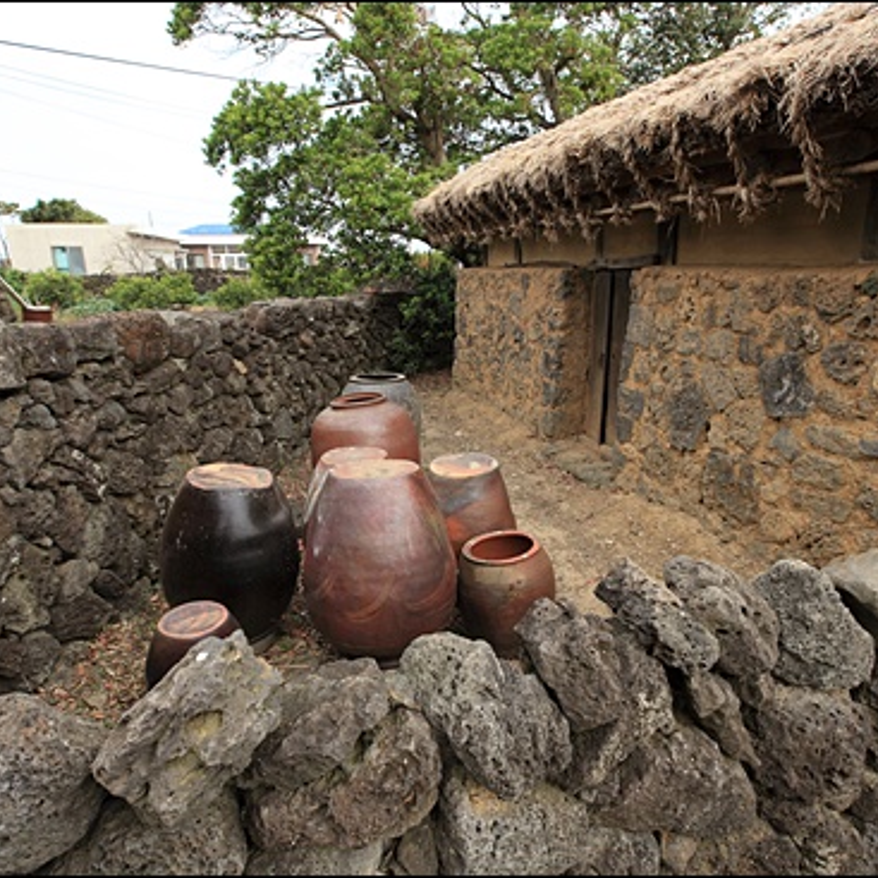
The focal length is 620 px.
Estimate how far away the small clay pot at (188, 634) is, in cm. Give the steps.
Edges: (145, 680), (236, 619)
Actual size ≈ 33.5 cm
Size in pixels = √((236 − 145)² + (680 − 619)²) = 110 px
Depth = focal length × actual size / size in pixels = 620 × 33.5 / 110 = 188.8 cm
